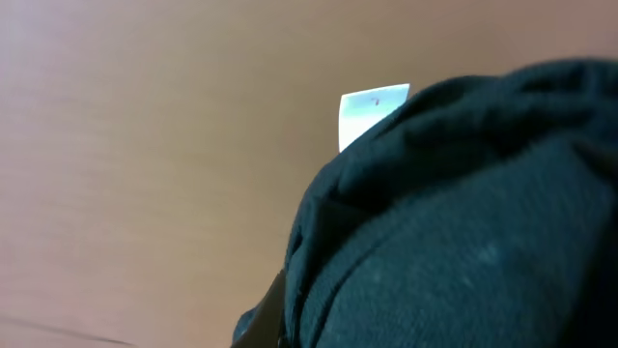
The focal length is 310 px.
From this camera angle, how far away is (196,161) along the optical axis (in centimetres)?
24.7

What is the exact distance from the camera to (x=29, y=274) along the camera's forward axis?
0.253 m

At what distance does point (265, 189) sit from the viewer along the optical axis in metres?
0.256

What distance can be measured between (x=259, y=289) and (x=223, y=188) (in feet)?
0.314

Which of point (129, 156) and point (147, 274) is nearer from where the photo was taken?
point (129, 156)

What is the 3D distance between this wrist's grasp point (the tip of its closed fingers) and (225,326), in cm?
22.6

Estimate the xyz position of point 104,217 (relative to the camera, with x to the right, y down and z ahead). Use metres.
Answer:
(-0.161, 0.036, 0.249)

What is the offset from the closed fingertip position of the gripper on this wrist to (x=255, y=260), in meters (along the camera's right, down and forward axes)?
(-0.043, 0.041, 0.174)

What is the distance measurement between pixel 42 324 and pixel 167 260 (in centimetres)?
11.8

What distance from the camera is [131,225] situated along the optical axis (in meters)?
0.251

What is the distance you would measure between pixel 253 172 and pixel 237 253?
0.072 metres

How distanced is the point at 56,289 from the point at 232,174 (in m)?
0.177

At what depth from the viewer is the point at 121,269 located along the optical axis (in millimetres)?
260

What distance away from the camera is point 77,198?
244 millimetres

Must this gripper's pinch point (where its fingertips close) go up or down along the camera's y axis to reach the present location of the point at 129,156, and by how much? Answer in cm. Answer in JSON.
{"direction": "up", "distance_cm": 4.7}

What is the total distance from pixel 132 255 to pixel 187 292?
0.055 metres

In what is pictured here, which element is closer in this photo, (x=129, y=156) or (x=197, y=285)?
(x=129, y=156)

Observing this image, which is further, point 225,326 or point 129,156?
point 225,326

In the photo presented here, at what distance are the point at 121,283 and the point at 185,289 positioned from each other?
5.4cm

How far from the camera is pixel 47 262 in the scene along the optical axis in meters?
0.253

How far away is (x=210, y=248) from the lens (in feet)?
0.863

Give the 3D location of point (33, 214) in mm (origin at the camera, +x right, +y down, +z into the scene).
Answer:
(-215, 33, 244)

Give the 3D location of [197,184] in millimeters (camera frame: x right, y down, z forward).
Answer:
(-87, 9, 250)

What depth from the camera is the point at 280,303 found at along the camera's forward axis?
2.76 inches
